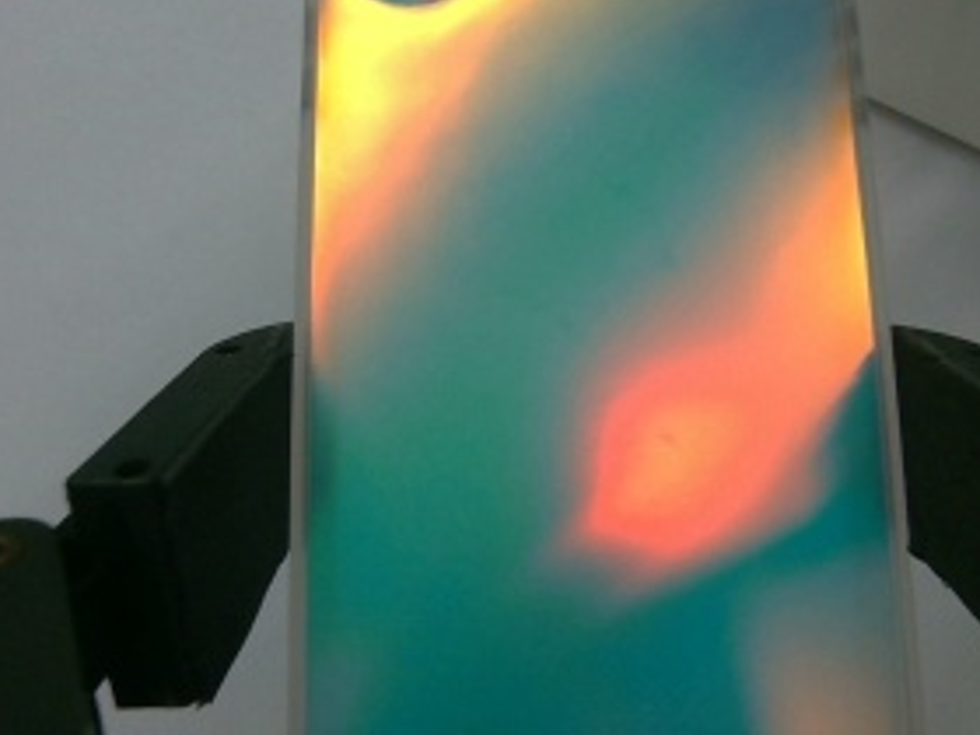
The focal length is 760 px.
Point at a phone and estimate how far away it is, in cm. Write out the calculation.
Pixel: (596, 533)
Edges: (306, 314), (873, 314)
Span in pixels = 873 - 306 = 567 px
Physical span ≈ 5.9 cm
Depth = focal length × physical span / span in pixels = 760 × 5.9 / 567 = 7.9 cm
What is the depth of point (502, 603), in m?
0.07
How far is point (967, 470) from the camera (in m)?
0.08
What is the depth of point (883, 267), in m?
0.23
